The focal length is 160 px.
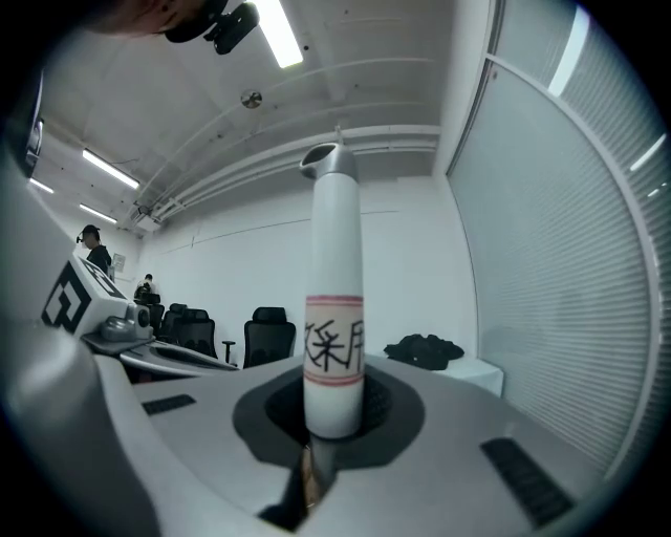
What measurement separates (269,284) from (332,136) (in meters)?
1.60

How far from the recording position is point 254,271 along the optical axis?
5.497ft

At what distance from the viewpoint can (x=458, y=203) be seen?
43.46 inches

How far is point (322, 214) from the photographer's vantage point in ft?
0.25

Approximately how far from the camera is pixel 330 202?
0.08 metres

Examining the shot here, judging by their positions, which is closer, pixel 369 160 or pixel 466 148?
pixel 466 148

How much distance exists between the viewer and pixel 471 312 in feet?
3.19

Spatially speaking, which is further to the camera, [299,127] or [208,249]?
[208,249]

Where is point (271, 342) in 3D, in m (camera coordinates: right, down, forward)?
(-0.633, 0.679, 1.358)

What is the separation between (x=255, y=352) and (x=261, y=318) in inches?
13.29

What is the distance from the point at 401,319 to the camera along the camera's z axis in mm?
1274

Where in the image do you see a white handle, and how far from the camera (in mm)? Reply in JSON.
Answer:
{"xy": [332, 316], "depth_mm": 63}

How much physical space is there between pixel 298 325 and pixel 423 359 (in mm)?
1103

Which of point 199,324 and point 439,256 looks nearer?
point 439,256

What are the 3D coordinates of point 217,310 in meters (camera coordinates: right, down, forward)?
(-1.506, 0.504, 1.671)

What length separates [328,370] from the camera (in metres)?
0.06

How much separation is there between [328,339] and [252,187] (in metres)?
2.64

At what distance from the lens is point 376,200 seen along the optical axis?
159.1 centimetres
